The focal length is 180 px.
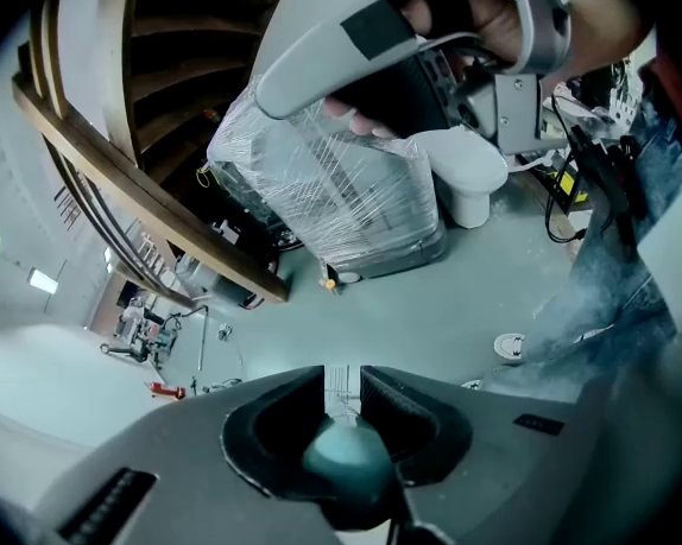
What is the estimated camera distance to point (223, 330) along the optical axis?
1.58m

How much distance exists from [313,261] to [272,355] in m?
0.81

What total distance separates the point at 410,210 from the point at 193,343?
2.83 meters

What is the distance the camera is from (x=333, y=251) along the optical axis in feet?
3.06

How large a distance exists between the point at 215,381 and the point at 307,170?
194.4 cm

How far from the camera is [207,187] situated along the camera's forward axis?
3.759 feet

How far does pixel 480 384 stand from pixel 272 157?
1.22 m

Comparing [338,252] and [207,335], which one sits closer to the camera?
[338,252]

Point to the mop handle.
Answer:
[347, 454]

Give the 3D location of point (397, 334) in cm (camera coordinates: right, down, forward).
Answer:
(30.0, 32.7, 89.6)

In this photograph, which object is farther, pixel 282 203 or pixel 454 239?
pixel 454 239

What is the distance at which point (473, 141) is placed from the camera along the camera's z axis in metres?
0.69

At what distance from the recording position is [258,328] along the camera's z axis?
1.41 metres

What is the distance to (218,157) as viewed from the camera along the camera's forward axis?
550 mm

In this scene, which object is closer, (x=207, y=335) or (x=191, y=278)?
(x=191, y=278)

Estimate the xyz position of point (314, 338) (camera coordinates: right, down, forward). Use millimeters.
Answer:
(-175, 434, 1118)

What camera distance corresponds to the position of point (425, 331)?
833 millimetres

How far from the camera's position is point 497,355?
61.6 centimetres
